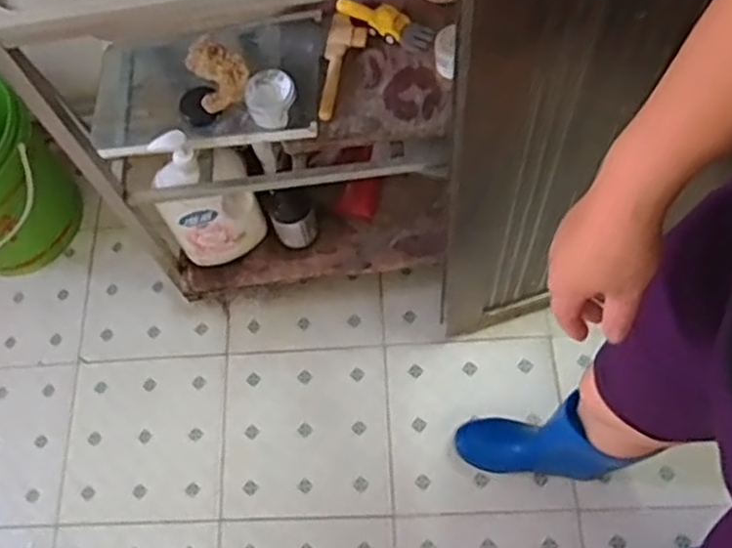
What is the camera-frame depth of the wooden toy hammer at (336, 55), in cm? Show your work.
Opposite edges: (350, 18), (324, 121)
True size across the line of sight: about 15.7 cm
Apparent size = sqrt((350 - 324)^2 + (121 - 18)^2) = 106 px
Focal length: about 720 px
Distance = focal length * true size / apparent size = 720 * 15.7 / 106 = 106.6 cm
